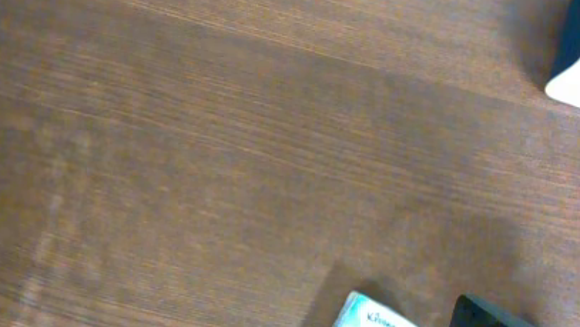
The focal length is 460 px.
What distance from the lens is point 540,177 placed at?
16.80 inches

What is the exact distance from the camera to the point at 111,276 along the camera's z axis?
35.9 cm

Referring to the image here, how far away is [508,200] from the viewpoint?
0.42m

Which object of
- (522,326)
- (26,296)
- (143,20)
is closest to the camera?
(522,326)

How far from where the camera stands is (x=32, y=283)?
349 millimetres

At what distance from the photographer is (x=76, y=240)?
360mm

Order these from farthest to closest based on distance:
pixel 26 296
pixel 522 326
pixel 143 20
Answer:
pixel 143 20 > pixel 26 296 > pixel 522 326

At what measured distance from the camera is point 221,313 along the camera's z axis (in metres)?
0.37

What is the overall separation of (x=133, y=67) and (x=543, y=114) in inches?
14.33

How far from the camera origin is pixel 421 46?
0.43 m

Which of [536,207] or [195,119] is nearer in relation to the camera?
[195,119]

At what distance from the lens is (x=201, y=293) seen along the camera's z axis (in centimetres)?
36.8

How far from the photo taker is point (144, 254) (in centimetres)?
36.6

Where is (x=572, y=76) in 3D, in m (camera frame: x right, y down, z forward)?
(0.227, -0.071, 0.409)

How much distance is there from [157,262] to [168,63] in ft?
0.56

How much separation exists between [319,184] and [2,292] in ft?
0.90

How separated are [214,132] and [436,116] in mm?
194

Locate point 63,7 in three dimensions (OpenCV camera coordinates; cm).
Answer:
(-20.6, -14.2, 39.5)

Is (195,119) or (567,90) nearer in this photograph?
(195,119)

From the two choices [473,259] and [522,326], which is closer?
[522,326]

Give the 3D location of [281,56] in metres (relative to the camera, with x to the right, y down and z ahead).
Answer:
(-0.009, -0.095, 0.415)

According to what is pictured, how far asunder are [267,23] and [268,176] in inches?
5.50

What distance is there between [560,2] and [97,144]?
44.1 centimetres
